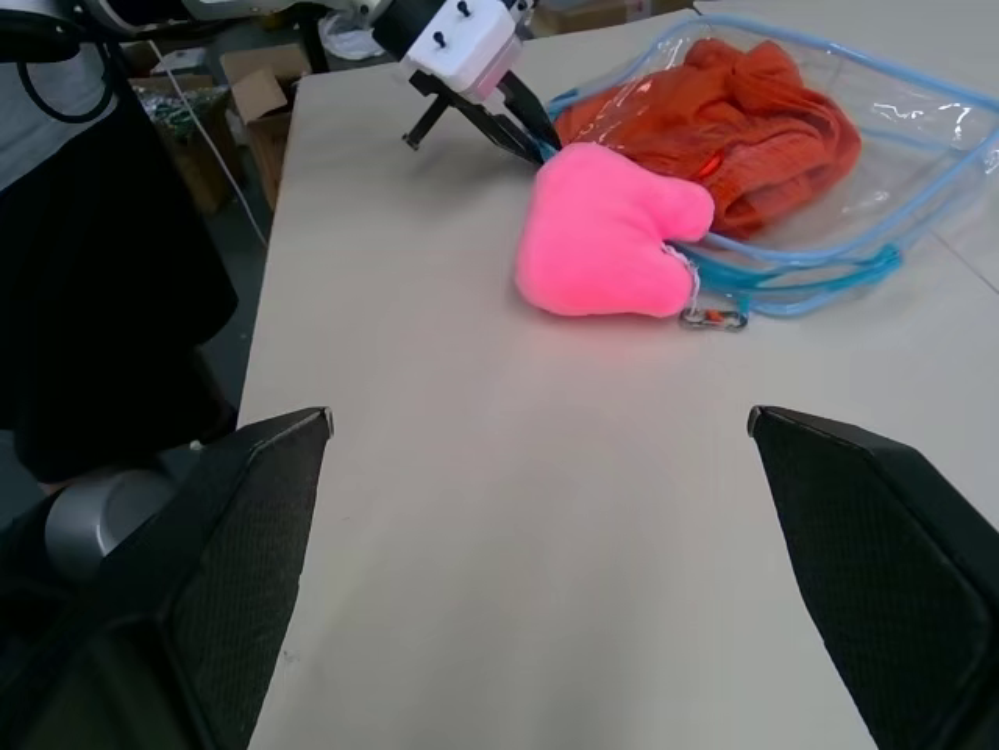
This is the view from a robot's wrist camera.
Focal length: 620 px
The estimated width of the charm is 7.6 cm.
